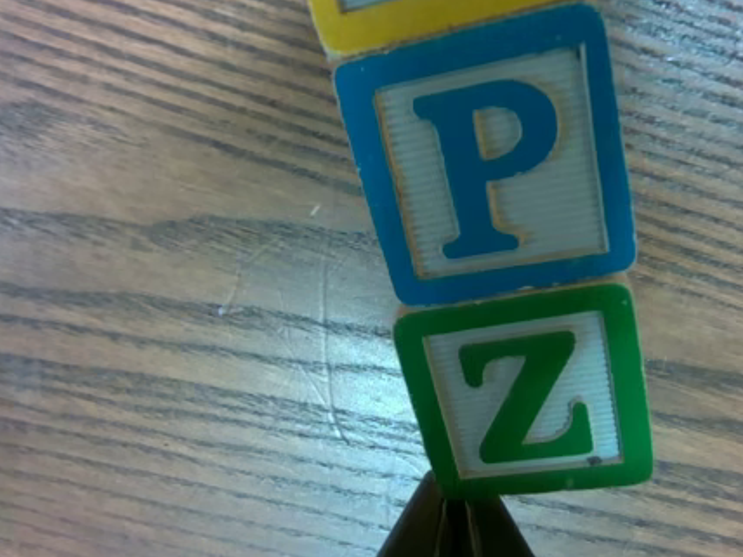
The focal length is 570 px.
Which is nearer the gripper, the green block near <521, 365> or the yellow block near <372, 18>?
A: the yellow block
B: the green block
B
